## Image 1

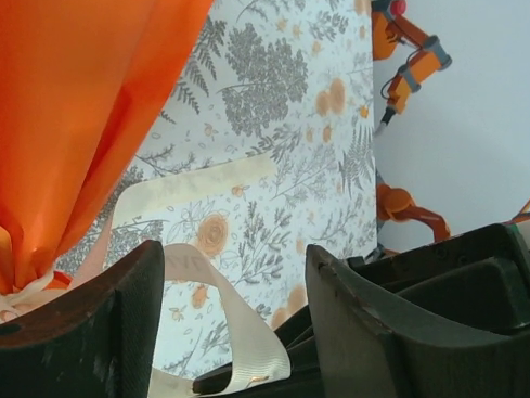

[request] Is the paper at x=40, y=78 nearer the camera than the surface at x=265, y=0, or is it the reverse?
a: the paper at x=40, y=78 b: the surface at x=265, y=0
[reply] a
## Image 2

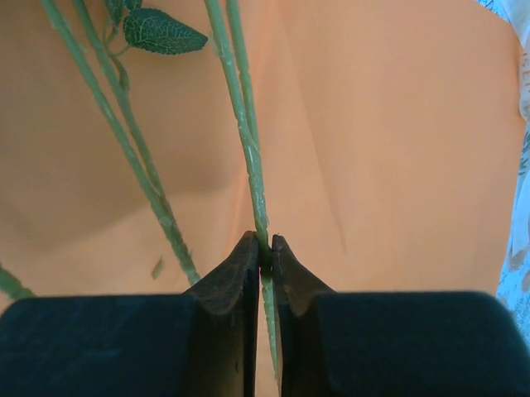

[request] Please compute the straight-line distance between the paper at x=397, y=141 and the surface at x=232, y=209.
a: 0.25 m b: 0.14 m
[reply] b
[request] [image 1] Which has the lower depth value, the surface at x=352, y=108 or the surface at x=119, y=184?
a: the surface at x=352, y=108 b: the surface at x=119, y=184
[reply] b
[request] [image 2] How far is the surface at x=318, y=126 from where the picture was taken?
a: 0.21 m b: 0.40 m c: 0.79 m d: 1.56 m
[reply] a
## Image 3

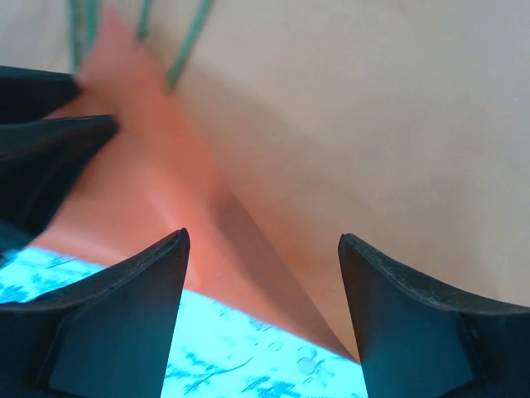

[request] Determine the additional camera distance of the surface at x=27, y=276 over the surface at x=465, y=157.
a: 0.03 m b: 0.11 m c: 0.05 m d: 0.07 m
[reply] b
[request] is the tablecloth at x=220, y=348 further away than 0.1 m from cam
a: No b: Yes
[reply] b
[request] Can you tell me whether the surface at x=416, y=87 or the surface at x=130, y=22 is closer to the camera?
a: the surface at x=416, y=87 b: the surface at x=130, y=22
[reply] a
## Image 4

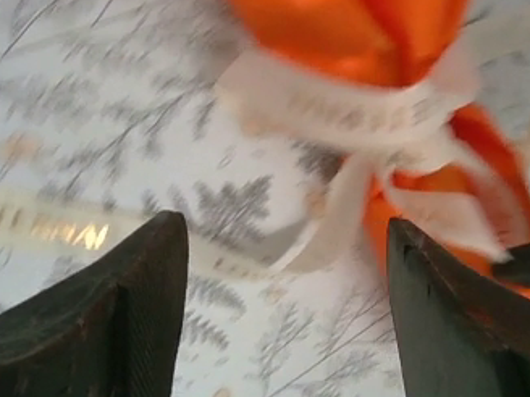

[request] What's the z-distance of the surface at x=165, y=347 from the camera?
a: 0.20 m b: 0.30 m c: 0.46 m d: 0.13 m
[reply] d
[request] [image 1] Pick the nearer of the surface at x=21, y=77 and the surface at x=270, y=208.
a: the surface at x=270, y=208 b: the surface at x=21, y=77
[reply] b
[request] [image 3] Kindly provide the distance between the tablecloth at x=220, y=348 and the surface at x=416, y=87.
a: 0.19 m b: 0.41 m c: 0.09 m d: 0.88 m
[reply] a
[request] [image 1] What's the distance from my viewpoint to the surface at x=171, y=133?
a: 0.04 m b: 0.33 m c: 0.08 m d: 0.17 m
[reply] b
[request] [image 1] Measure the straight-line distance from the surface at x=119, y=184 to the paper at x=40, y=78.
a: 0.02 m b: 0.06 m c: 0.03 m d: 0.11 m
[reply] d
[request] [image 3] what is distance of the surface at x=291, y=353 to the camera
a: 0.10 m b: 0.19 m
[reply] b
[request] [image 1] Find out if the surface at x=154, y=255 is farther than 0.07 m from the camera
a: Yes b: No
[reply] a
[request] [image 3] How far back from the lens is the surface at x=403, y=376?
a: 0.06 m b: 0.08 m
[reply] b
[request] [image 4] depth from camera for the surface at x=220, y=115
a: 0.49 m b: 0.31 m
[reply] b
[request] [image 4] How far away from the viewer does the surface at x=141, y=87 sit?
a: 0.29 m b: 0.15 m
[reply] a
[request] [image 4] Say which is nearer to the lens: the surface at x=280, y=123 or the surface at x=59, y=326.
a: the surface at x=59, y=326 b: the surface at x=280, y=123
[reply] a
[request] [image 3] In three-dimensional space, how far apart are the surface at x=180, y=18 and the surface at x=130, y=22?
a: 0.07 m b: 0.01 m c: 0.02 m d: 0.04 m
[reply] d
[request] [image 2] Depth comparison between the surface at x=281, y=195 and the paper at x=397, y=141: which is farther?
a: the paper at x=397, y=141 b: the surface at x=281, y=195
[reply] a
